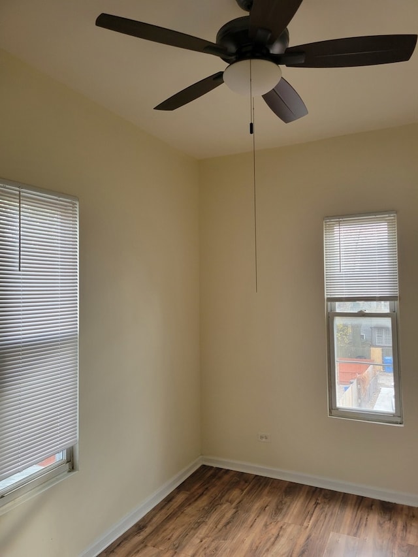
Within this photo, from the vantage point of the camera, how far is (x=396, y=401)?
10.4 ft

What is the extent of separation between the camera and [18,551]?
6.89ft

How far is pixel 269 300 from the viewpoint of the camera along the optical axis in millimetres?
3654

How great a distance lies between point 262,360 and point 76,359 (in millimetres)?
1756

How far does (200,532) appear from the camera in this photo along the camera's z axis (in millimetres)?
2785

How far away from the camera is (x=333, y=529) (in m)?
2.80

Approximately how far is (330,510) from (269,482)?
612 mm

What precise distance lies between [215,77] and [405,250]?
2.11 meters

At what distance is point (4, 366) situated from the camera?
6.73ft

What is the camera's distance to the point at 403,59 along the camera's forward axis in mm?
1602

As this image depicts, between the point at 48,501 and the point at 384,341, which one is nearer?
the point at 48,501

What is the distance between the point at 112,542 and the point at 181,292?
193 centimetres

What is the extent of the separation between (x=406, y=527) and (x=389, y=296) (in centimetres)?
161

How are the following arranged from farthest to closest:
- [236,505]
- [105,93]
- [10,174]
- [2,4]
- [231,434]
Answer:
1. [231,434]
2. [236,505]
3. [105,93]
4. [10,174]
5. [2,4]

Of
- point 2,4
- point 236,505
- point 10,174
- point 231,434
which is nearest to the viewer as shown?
point 2,4

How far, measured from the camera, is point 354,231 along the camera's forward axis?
131 inches

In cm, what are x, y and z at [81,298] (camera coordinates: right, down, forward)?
(-80, 13, 257)

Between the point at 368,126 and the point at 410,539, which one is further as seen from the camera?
the point at 368,126

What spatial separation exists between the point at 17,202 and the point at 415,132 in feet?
9.39

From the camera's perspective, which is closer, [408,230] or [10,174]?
[10,174]

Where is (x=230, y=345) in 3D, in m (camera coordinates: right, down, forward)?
(0.20, 0.62, 3.82)

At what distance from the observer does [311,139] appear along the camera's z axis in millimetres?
3467

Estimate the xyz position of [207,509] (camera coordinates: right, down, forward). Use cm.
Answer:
(-1, 173, 307)
